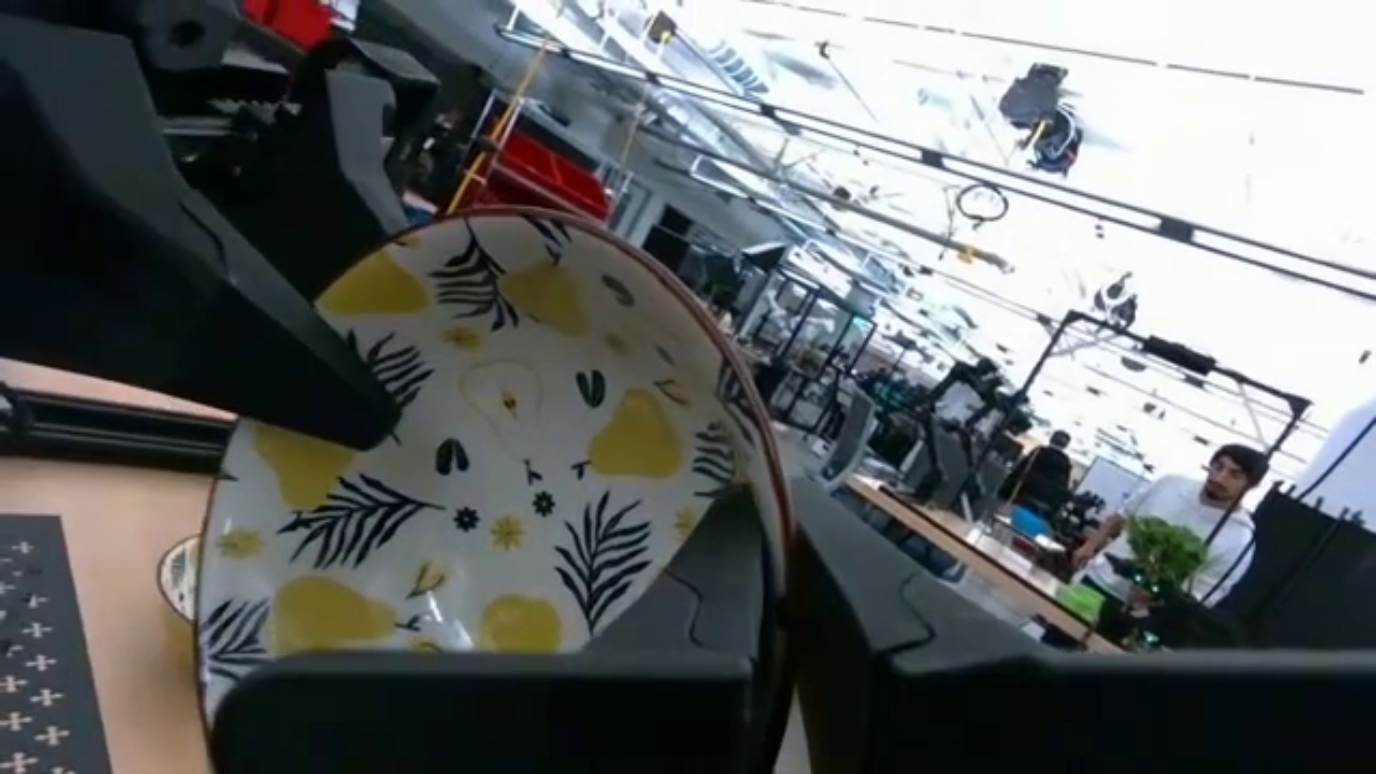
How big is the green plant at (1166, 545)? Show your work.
Actual size: about 23.0 cm
Edges: (1166, 521), (1166, 588)
Size in the image = 588 - 521 = 67 px
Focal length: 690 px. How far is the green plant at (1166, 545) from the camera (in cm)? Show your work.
Distance = focal length * actual size / size in the image = 690 * 23.0 / 67 = 236.9 cm
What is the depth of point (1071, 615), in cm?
220.0
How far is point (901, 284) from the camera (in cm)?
464.3
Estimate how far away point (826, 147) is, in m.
4.777
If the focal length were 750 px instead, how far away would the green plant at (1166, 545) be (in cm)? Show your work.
Distance = focal length * actual size / size in the image = 750 * 23.0 / 67 = 257.5 cm
